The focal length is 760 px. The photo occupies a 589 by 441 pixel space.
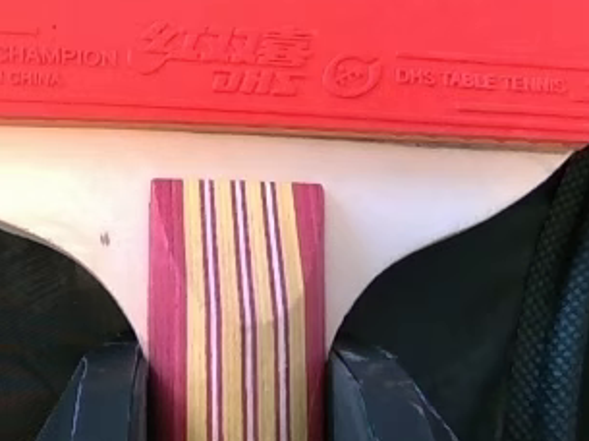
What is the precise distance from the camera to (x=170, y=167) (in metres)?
0.110

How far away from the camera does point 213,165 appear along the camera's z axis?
11.1 centimetres

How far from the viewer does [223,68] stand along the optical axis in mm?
112

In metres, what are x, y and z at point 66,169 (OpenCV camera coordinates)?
(-0.032, -0.007, 0.106)

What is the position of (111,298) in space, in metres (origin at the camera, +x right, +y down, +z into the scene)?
(-0.028, 0.012, 0.114)

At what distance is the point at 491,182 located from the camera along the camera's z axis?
0.392ft

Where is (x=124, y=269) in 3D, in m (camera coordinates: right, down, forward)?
(-0.024, 0.007, 0.104)

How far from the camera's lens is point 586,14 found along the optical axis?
126mm

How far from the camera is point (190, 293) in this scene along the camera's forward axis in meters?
0.100

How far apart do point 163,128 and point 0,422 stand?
0.164ft

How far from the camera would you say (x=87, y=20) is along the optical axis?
4.27 inches

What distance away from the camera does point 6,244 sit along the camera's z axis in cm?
11.4

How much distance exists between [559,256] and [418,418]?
49mm

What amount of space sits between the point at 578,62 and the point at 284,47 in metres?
0.044

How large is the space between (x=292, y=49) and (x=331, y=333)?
0.041m

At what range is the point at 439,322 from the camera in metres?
0.123

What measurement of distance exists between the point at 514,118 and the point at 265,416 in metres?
0.058
